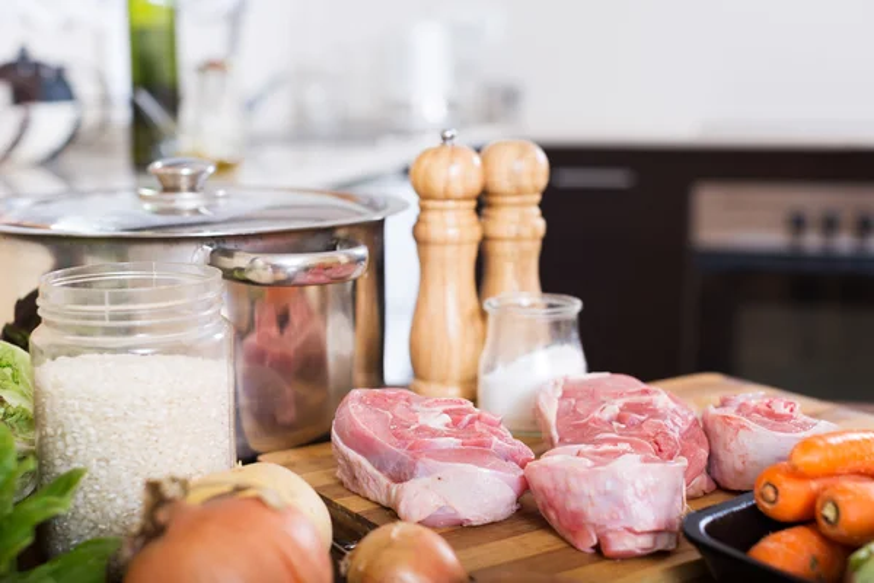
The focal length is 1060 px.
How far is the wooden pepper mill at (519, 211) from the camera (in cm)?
116.1
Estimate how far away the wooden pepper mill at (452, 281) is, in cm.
114.7
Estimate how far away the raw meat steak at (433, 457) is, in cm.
85.8
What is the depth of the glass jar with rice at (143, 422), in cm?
72.3
